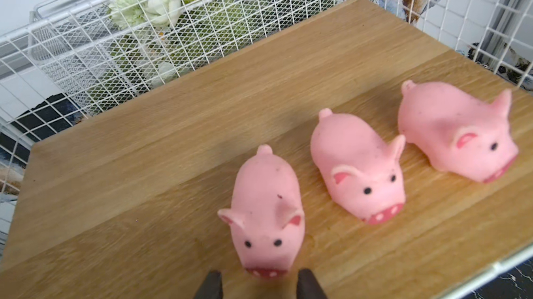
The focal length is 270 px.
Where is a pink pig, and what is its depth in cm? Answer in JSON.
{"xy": [457, 127], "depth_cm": 10.3}
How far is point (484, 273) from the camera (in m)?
0.099
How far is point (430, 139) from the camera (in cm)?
11.3
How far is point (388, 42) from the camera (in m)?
0.180
